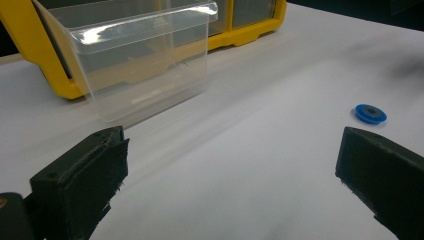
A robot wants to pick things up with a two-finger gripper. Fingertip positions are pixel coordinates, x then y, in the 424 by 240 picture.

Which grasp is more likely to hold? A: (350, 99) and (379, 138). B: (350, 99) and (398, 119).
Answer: A

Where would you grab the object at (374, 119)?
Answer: [[343, 107], [393, 129]]

